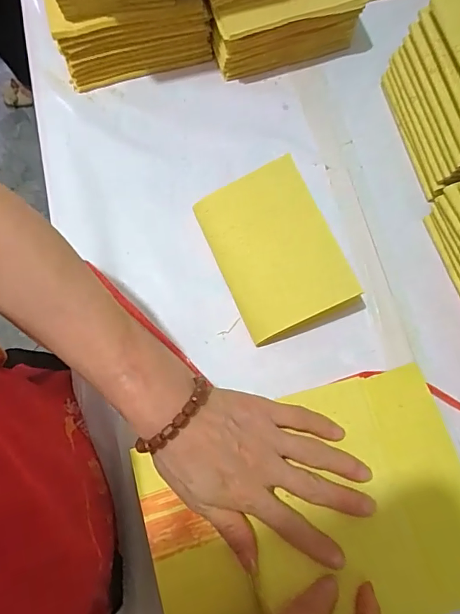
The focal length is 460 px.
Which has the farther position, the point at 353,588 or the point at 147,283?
the point at 147,283

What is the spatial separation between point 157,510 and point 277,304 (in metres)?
0.215

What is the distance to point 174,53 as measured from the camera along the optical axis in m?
0.529

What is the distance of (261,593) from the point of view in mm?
283

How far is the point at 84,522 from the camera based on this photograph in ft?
0.882

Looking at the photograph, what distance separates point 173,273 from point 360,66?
34.6cm

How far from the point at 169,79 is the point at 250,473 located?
46.7cm

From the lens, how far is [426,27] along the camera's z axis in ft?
1.499

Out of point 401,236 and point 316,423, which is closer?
point 316,423

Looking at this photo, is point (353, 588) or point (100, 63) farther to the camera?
point (100, 63)

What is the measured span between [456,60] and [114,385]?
16.73 inches

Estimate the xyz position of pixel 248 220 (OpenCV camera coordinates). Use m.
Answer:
(0.018, -0.086, 0.458)

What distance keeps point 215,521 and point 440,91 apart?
0.442 meters

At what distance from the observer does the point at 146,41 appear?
0.505 metres

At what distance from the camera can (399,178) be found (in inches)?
19.68

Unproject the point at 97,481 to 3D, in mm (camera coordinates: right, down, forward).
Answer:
(-94, 123, 323)

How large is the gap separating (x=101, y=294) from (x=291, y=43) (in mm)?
403

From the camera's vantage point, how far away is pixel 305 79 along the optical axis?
1.786 ft

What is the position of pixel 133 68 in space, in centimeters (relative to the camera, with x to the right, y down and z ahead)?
(-11.2, -27.7, 52.9)

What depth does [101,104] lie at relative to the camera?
1.770 ft

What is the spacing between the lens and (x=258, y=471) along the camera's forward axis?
29.8 centimetres

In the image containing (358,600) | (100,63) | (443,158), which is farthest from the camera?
(100,63)

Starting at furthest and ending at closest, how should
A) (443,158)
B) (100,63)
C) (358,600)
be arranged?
(100,63) → (443,158) → (358,600)
